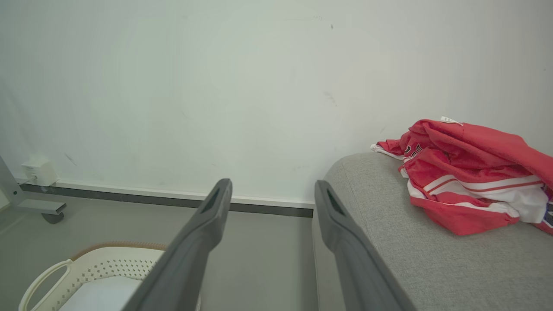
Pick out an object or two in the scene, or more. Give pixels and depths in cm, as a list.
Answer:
- large light grey woven seat (432, 268): 23.0 cm

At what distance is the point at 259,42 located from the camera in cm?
51.5

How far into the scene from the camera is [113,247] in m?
0.47

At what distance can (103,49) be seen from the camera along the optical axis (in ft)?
1.80

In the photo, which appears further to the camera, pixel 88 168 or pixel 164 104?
pixel 88 168

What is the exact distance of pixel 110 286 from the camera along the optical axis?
0.47m

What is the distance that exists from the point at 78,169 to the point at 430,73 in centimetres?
119.1

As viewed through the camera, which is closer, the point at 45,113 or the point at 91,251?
the point at 91,251

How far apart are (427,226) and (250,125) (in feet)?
1.63

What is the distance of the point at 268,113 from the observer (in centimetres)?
60.5

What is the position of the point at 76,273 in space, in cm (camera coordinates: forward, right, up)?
(43.5, -43.5, -22.3)

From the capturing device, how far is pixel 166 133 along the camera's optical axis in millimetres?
663

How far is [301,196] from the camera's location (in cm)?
74.6

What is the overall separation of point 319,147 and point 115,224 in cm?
74.8

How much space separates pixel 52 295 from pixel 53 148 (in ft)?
2.00

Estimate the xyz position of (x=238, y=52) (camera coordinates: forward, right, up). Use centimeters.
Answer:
(53.1, -9.3, 30.3)

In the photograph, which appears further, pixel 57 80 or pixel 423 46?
pixel 57 80

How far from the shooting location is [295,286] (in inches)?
22.12
